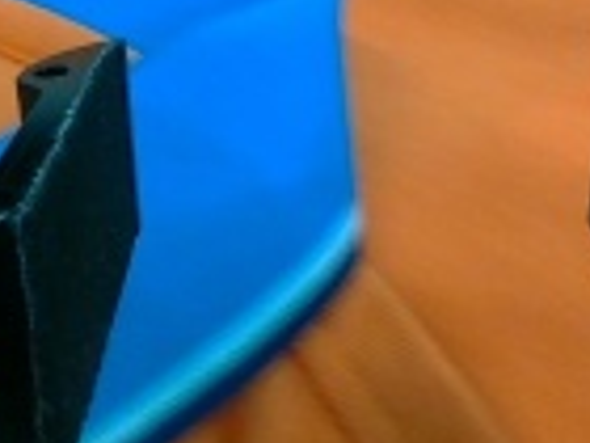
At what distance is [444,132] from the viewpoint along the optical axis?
16.7cm

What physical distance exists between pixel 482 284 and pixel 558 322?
1.3 centimetres

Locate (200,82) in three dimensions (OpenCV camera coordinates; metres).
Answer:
(-0.017, -0.025, 0.165)

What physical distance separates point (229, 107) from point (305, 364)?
0.049 metres

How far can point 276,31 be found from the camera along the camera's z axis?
170 millimetres

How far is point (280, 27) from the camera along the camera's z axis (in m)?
0.170

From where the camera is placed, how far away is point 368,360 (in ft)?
0.474

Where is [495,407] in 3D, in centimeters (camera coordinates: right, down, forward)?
(3.1, 2.8, 14.3)

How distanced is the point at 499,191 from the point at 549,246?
0.013 m

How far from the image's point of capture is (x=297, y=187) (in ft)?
0.507

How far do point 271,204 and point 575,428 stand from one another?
58 millimetres

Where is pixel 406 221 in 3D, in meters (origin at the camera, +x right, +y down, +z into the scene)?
(0.019, 0.000, 0.158)

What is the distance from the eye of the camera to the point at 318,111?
16.3 centimetres

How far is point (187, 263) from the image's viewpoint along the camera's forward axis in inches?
5.76

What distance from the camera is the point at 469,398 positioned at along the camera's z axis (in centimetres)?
14.2

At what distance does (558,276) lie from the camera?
0.150m
